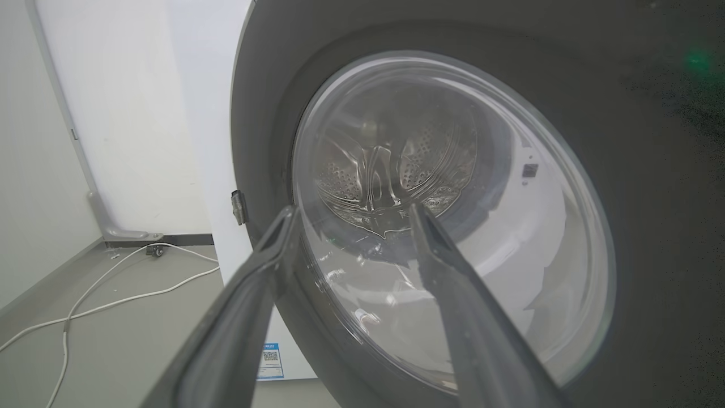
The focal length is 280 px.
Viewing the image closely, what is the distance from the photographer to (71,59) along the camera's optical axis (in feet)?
2.661

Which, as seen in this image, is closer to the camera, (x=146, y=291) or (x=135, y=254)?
(x=146, y=291)

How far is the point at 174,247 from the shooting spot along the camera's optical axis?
1087 millimetres

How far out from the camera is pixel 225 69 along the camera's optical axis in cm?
34.2

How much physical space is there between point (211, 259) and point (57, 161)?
22.24 inches

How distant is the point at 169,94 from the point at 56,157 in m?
0.406

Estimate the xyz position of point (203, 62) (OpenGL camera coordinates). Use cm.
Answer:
(-19.2, 16.1, -33.7)

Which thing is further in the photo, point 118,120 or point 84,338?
point 118,120

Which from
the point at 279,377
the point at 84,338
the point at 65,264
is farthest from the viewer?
the point at 65,264

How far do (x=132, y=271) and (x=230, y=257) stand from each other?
2.610 ft

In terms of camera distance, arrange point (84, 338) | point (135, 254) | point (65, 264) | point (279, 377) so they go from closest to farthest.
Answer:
1. point (279, 377)
2. point (84, 338)
3. point (65, 264)
4. point (135, 254)

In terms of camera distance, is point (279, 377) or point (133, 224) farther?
point (133, 224)

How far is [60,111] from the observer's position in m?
0.845

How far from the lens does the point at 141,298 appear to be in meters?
0.838

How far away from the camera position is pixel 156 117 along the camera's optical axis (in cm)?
90.3

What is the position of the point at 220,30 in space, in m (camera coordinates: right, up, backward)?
(-0.166, 0.194, -0.325)

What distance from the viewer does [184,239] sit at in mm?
1098

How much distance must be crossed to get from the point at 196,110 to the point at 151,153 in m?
0.781

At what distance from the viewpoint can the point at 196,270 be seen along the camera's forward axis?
974 mm

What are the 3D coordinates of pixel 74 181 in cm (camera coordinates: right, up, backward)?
(-96.4, 4.3, -90.2)

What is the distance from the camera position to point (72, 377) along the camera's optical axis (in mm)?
598

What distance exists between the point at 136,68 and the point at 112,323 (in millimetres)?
757

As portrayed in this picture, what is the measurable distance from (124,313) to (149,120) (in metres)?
0.602
